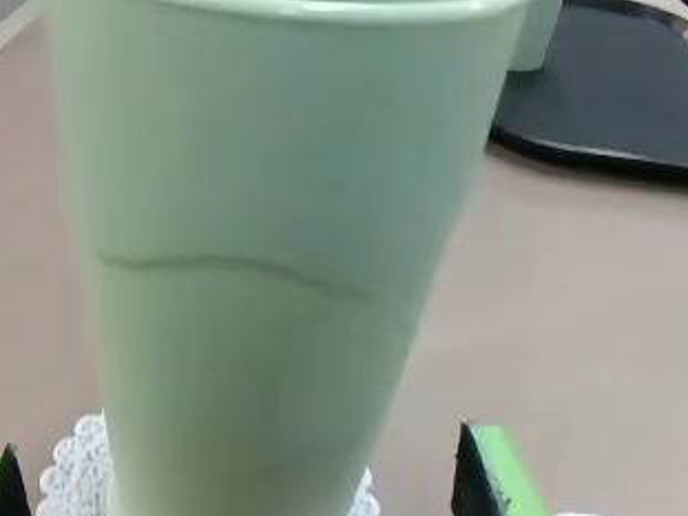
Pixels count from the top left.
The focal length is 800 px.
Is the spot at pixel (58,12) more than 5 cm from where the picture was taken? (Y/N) Y
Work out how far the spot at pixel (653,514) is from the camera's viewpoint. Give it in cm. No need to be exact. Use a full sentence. From the lens, the spot at pixel (653,514) is about 24 cm away.
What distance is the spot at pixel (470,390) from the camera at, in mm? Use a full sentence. Seen from the camera, the spot at pixel (470,390) lies at a depth of 278 mm.
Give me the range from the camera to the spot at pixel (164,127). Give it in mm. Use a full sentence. In this image, the depth of the spot at pixel (164,127) is roughly 111 mm.
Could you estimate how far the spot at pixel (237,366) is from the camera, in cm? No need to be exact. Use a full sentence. In this image, the depth of the spot at pixel (237,366) is roughly 14 cm.
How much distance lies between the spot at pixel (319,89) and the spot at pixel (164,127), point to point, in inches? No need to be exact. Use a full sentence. As the crow flies, the spot at pixel (319,89) to the spot at pixel (164,127) is 1 in.
